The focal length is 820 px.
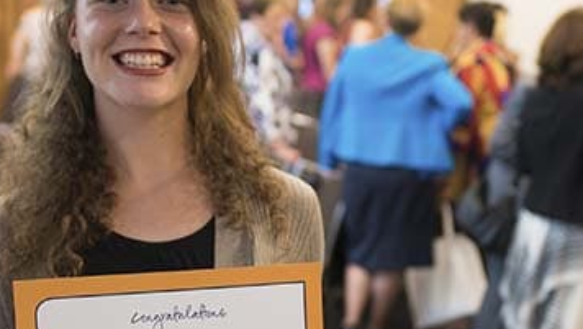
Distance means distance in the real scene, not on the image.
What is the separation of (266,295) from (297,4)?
9.25 m

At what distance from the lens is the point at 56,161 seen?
1087mm

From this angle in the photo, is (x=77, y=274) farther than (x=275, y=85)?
No

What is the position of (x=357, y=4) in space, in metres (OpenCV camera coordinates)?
(0.41, -1.00, 5.19)

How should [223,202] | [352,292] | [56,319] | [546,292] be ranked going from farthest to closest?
[352,292], [546,292], [223,202], [56,319]

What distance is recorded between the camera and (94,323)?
35.9 inches

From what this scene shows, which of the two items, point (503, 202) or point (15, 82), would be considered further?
point (15, 82)

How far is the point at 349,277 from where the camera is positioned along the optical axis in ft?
12.4

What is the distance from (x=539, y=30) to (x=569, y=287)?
1035 cm

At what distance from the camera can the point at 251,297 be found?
964 millimetres

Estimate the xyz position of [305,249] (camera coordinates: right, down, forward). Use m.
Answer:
(0.02, 0.12, 1.14)

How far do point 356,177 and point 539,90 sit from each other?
1077 mm

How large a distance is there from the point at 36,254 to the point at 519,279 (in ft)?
7.39

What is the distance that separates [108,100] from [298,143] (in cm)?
386

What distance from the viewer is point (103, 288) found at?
2.99 feet

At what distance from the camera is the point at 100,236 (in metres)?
1.05

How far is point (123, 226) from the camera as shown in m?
1.06

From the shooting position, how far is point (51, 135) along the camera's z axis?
111cm

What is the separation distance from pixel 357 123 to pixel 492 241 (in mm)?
881

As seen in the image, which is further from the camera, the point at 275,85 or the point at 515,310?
the point at 275,85

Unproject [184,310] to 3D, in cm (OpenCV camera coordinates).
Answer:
(-12, 17, 95)

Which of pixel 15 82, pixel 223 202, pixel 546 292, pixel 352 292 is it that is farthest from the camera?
pixel 15 82

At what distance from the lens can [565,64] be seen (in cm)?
279
